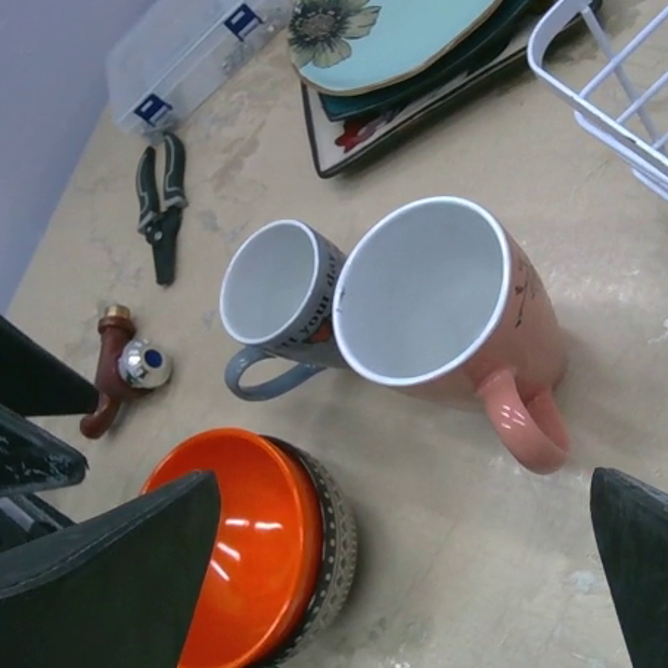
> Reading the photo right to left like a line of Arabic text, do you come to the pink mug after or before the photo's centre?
Before
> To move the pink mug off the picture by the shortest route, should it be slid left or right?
Right
